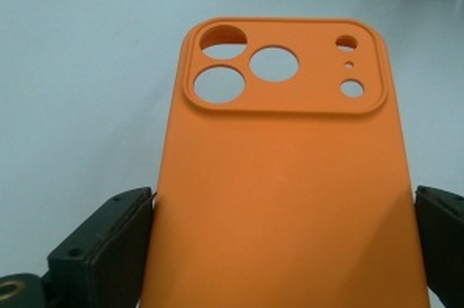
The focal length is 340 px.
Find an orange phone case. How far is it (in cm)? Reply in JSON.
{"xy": [285, 288], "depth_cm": 7.8}
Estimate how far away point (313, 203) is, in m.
0.087
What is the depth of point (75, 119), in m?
0.199
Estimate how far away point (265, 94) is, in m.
0.098
